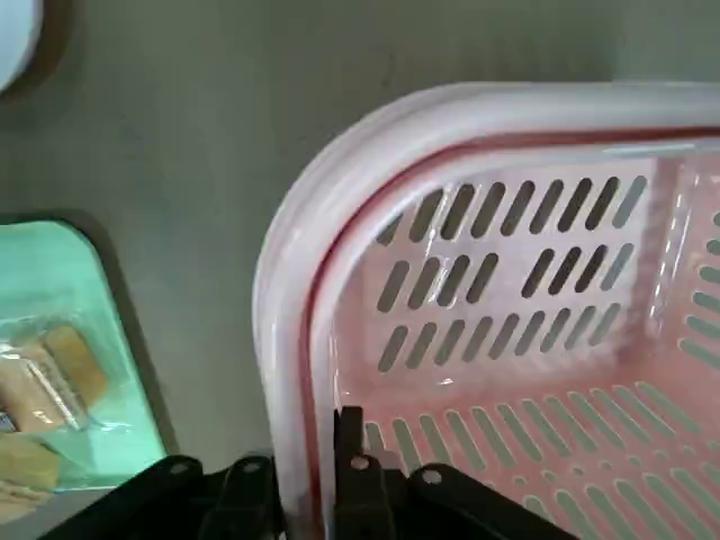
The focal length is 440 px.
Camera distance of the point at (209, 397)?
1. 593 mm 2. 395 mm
2.
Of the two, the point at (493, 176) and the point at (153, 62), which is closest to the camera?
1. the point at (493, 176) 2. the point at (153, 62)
1.
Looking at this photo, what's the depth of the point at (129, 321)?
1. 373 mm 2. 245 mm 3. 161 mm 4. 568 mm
1.
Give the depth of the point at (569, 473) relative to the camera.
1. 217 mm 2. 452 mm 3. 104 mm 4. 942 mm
1.
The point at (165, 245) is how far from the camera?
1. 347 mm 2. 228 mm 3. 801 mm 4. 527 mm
1.
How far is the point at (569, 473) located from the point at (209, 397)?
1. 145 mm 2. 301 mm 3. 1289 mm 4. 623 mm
2.
